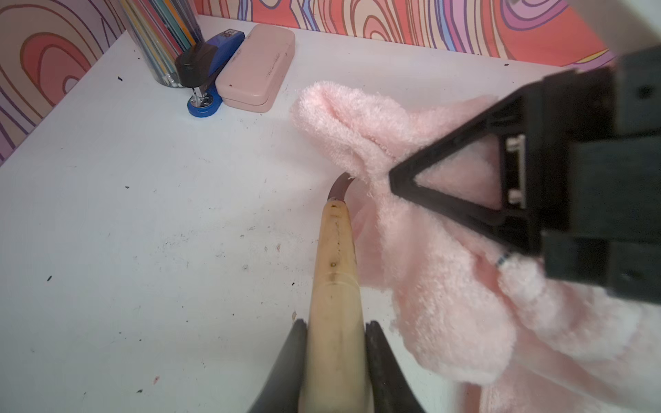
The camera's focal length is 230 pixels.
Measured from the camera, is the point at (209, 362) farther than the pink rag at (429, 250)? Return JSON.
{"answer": true}
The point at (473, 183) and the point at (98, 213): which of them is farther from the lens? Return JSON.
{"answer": "point at (98, 213)"}
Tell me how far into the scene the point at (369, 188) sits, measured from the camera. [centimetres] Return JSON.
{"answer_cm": 15.2}
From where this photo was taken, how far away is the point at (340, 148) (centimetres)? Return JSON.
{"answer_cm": 14.1}
